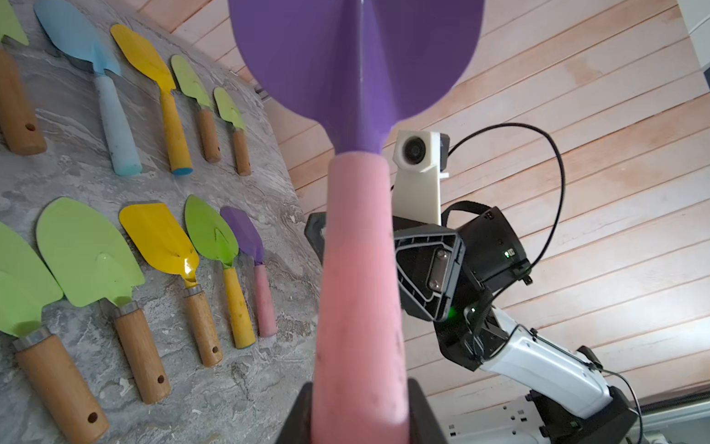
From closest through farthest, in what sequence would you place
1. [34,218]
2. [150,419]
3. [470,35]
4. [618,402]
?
[470,35] → [34,218] → [150,419] → [618,402]

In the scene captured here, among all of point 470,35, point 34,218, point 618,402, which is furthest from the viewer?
point 618,402

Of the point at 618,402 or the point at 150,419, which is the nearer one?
the point at 150,419

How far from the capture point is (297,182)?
0.800 m

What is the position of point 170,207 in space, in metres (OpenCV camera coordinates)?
(-0.233, -0.017, 0.395)

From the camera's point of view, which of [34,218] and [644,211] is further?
[644,211]

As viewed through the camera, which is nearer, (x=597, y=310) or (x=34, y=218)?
(x=34, y=218)

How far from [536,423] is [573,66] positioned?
0.657 metres

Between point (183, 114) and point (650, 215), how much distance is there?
36.08 inches

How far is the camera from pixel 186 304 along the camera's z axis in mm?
352

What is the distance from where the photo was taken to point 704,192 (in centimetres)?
61.1

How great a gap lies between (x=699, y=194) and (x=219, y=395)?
0.937m

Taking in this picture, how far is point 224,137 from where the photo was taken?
559 millimetres

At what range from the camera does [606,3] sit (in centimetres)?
62.3

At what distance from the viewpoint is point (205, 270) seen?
0.415 meters

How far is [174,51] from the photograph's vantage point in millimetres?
509

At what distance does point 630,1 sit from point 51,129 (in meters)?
0.970

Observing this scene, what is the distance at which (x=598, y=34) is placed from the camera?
0.631 meters

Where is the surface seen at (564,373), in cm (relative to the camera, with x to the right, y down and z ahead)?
(24.9, 16.8, 35.8)

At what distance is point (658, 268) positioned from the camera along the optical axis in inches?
25.24

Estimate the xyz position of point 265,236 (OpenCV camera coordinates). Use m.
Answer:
(-0.164, 0.025, 0.571)

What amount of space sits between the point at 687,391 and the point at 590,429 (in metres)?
0.496

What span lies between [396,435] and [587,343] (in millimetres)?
842
